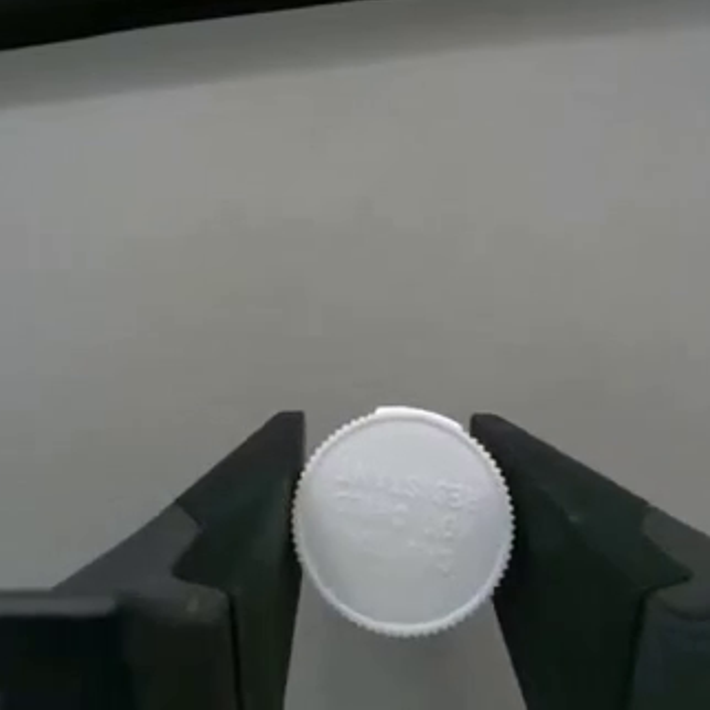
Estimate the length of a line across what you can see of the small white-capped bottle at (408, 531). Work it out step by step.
True size ≈ 2.5 cm
Edge pixels: (339, 428), (464, 615)
Size in pixels = √((464 − 339)² + (615 − 428)²) = 225 px
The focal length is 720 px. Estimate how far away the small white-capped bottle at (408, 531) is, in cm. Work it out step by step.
Distance from the camera = focal length × true size / size in pixels = 720 × 2.5 / 225 = 8.0 cm
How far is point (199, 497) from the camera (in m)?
0.076
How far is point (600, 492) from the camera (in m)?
0.077
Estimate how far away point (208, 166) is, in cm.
17.9
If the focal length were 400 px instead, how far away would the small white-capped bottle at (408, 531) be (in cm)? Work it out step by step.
Distance from the camera = focal length × true size / size in pixels = 400 × 2.5 / 225 = 4.4 cm
